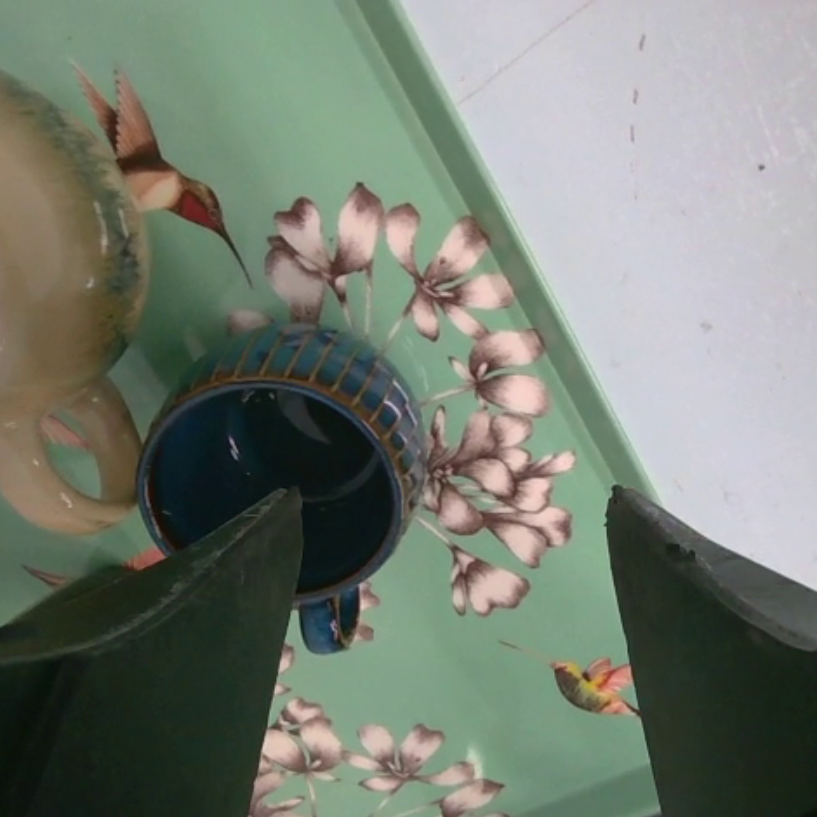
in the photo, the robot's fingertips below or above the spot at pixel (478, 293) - Below.
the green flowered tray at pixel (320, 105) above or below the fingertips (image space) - Above.
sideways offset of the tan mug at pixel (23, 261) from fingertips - 3.9 inches left.
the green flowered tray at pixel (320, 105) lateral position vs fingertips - 1.7 inches left.
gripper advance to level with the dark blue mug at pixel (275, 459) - 2.8 inches.
